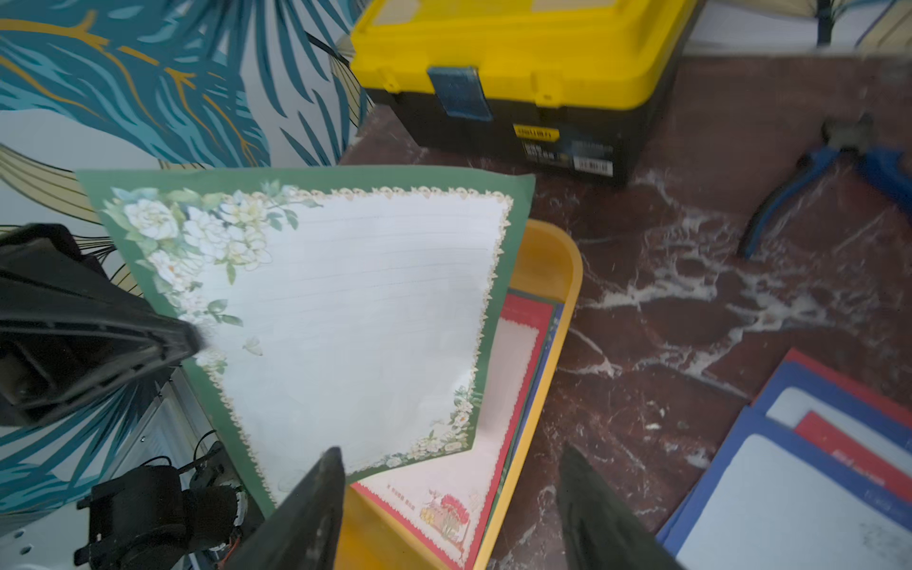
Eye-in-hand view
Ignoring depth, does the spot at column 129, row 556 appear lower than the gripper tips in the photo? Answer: Yes.
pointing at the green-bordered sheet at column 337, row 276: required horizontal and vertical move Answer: Left: 54 mm, up: 22 mm.
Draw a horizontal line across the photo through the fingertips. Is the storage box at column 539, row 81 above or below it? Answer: Above.
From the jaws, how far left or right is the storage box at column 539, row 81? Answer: Right: 76 mm.
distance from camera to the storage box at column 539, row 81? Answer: Approx. 276 mm.
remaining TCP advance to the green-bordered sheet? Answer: Approx. 74 mm.
